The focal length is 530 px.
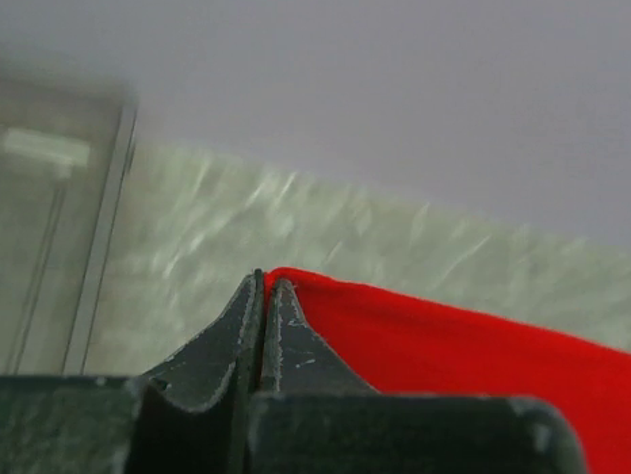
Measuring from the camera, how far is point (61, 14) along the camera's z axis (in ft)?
1.535

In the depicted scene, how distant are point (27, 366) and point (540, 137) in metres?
0.574

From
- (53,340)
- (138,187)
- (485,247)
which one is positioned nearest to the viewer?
(53,340)

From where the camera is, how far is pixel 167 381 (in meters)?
0.077

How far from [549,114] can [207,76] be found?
364 mm

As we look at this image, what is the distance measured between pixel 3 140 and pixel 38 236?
133 mm

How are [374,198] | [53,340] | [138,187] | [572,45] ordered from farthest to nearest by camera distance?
1. [374,198]
2. [138,187]
3. [572,45]
4. [53,340]

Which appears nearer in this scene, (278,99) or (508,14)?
(508,14)

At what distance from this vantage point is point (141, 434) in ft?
0.124

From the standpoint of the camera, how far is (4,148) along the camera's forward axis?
1.840 feet

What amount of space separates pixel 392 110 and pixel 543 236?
0.340m

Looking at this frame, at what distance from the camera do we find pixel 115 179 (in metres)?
0.590

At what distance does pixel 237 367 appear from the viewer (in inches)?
3.34

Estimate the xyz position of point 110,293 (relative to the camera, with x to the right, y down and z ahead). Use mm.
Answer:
(-204, 56, 518)

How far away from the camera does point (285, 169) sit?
2.109ft

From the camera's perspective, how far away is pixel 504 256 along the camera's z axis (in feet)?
2.491

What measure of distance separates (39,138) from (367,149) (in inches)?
14.72

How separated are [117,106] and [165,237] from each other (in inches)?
5.92

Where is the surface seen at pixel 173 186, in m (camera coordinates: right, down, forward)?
(-0.167, -0.060, 0.616)

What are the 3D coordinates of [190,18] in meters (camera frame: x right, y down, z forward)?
(-0.114, -0.200, 0.474)

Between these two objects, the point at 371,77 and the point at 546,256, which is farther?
the point at 546,256

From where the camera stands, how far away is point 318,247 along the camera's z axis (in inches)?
25.48

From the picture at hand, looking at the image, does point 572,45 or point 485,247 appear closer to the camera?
point 572,45
